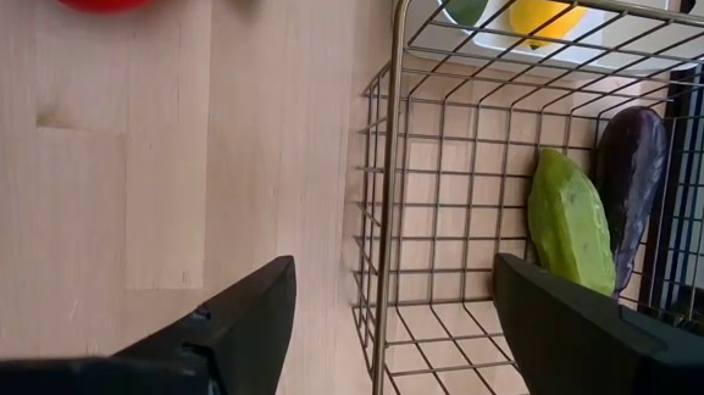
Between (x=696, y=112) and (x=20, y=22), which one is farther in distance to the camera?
(x=696, y=112)

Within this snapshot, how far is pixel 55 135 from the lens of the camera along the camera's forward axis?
23.8 centimetres

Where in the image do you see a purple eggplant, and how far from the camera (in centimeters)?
[628, 181], 30.3 centimeters

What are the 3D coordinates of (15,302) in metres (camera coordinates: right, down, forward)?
(-0.205, 0.064, 0.241)

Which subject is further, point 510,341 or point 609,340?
point 510,341

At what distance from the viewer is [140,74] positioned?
0.809ft

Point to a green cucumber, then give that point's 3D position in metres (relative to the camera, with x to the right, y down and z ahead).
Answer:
(572, 224), at (0.160, 0.020, 0.284)

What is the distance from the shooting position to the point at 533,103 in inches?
12.41

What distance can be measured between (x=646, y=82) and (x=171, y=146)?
1.261 feet

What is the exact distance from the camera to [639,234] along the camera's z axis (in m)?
0.311

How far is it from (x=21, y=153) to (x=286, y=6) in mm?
183

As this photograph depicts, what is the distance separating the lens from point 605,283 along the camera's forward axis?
0.288 m

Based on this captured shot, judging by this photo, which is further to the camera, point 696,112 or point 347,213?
point 696,112

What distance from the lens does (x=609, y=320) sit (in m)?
0.067

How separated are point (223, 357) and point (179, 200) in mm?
217

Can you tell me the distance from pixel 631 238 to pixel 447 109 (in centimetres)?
18.0

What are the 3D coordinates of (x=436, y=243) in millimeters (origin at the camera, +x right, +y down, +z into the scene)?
(65, 35, 305)

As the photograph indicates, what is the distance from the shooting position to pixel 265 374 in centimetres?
8.1

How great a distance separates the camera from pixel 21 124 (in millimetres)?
233
